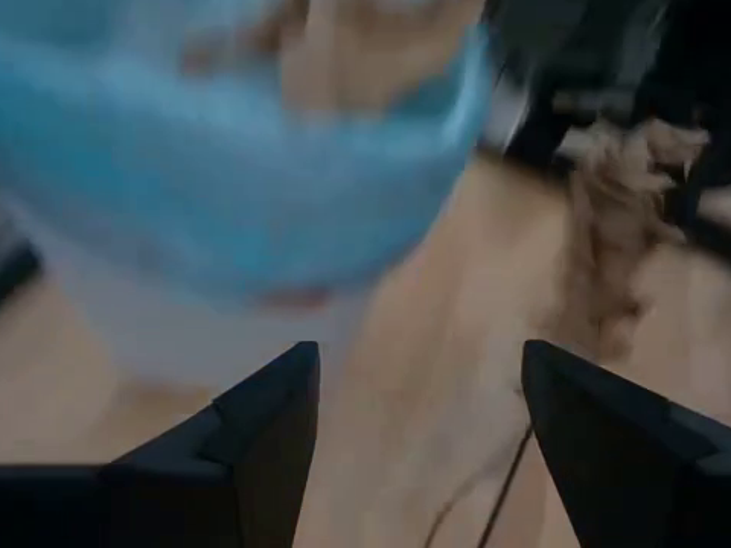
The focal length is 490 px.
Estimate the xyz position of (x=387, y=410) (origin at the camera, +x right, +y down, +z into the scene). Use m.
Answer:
(0.019, 0.117, 0.421)

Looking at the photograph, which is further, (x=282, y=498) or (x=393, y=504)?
(x=393, y=504)

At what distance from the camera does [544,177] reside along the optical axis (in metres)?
0.654

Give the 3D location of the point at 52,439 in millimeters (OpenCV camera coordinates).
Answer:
(-227, 120, 361)

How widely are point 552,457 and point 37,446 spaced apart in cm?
38.9

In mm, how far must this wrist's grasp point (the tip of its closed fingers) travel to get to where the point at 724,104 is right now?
266

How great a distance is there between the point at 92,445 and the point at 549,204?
55.7 centimetres

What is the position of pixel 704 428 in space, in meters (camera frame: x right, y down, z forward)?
(0.046, 0.021, 0.065)

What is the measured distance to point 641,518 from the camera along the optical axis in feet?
0.216

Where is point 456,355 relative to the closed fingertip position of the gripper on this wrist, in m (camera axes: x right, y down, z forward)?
(0.072, 0.057, 0.357)

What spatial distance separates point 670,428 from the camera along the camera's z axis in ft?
0.215

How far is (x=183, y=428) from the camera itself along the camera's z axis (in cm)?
6.8

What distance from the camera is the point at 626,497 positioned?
0.069 metres

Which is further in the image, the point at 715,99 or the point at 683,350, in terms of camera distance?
the point at 683,350

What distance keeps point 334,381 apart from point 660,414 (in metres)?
0.373

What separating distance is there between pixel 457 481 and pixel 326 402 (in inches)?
4.90

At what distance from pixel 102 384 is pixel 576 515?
0.395 meters

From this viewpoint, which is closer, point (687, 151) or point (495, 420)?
point (687, 151)

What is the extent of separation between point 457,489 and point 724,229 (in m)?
0.542

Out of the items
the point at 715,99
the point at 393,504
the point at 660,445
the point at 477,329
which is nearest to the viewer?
the point at 660,445

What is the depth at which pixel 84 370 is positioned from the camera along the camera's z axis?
1.298 ft

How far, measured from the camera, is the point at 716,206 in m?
0.677

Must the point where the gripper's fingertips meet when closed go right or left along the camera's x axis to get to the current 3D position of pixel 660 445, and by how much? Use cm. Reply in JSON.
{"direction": "right", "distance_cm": 2.4}

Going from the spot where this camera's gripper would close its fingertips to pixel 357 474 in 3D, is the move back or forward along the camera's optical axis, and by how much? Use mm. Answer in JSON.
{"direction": "forward", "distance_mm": 275}

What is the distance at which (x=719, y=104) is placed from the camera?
10.44 inches

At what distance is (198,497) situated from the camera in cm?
5.0

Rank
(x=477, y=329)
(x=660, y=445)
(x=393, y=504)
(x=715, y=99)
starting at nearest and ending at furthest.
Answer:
(x=660, y=445) → (x=715, y=99) → (x=393, y=504) → (x=477, y=329)
